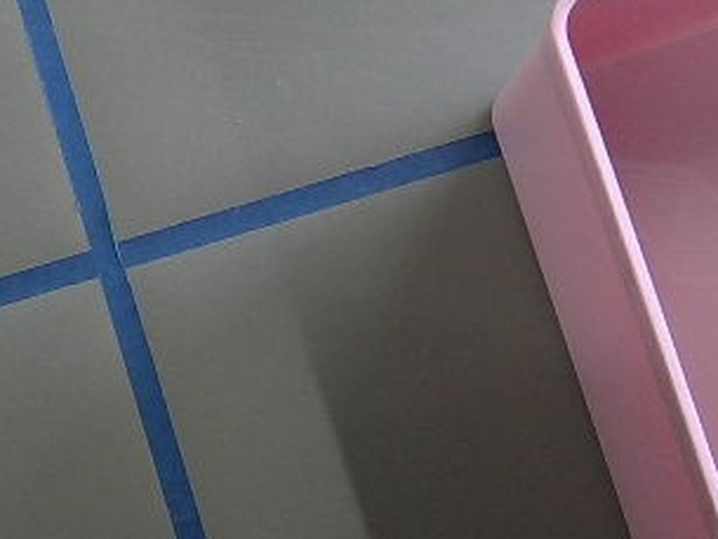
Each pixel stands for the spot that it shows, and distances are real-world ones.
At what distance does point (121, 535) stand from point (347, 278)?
0.12 meters

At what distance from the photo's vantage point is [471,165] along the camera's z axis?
1.324ft

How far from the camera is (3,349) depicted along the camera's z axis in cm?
37.7

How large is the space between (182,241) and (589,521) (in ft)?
0.57

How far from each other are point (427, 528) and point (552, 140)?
0.15m

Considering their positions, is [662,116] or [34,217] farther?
[662,116]

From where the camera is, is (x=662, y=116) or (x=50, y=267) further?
(x=662, y=116)

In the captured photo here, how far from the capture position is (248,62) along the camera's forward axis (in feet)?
1.29

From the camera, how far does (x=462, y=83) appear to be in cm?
40.5

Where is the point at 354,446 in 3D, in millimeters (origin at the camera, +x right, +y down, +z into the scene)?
(-2, 63, 392)

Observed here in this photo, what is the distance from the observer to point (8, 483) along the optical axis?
0.37 metres

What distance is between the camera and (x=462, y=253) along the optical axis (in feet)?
1.31

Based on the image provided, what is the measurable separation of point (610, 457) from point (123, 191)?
194 millimetres

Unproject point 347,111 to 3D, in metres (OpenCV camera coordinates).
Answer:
(-0.004, -0.057, 0.398)

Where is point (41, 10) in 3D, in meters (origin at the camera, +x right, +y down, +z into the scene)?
(-0.115, -0.094, 0.386)

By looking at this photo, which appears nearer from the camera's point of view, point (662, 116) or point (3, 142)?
point (3, 142)

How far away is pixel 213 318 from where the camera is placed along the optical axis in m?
0.39

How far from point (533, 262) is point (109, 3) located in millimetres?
179

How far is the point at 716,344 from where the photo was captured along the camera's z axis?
0.41m

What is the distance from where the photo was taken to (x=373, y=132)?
1.310ft

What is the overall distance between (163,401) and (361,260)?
87 millimetres
